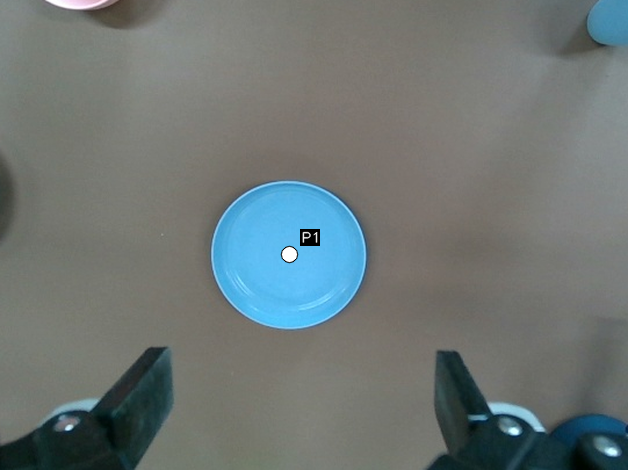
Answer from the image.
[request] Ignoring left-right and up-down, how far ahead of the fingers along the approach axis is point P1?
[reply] 0.431 meters
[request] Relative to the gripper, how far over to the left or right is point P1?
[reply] Left: 0.049 meters
